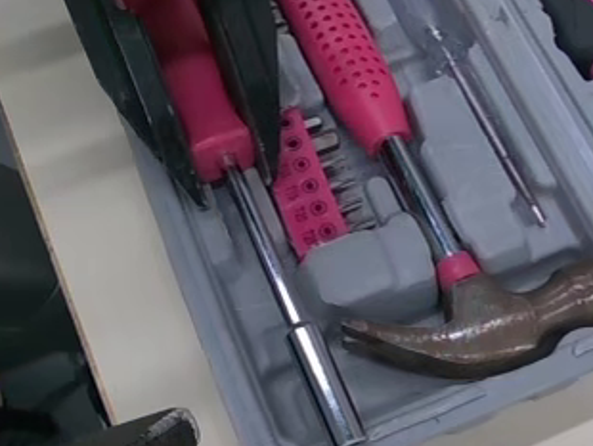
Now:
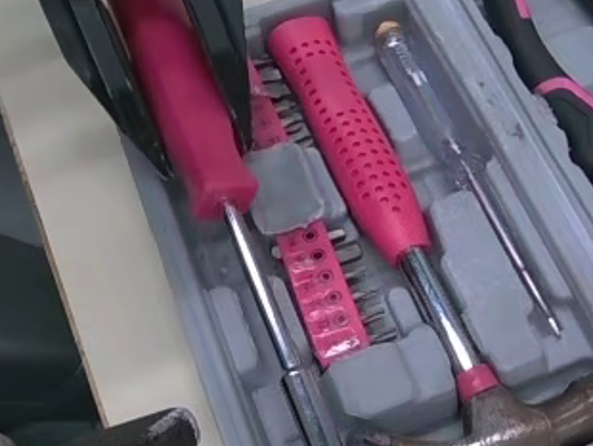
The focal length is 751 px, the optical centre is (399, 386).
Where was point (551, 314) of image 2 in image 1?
[535, 202]
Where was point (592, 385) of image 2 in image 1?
[576, 272]
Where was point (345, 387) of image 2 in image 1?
[321, 276]
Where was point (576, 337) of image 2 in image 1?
[560, 226]
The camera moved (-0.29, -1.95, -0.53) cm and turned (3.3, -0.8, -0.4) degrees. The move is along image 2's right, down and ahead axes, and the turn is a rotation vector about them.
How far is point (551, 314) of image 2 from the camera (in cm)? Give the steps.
Match in image 1: (535, 202)
Lens distortion: small
Corrected for the turn = (535, 202) rotated by (-3.3, 0.8, 0.4) degrees = (545, 248)
Disparity in y = 248 - 314 = -66 px
Pixels from centre = 248 - 386 = -138 px
Depth = (focal length * move down - pixels from centre * move ahead) / disparity = (751 * (-1.95) - (-138) * (-0.53)) / (-66) = (-1464.45 - 73.14) / (-66) = -1537.59 / (-66) = 23.3 cm
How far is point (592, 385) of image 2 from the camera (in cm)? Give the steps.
Match in image 1: (576, 272)
Lens distortion: small
Corrected for the turn = (576, 272) rotated by (-3.3, 0.8, 0.4) degrees = (586, 317)
Disparity in y = 317 - 385 = -68 px
Pixels from centre = 317 - 386 = -69 px
Depth = (focal length * move down - pixels from centre * move ahead) / disparity = (751 * (-1.95) - (-69) * (-0.53)) / (-68) = (-1464.45 - 36.57) / (-68) = -1501.02 / (-68) = 22.1 cm
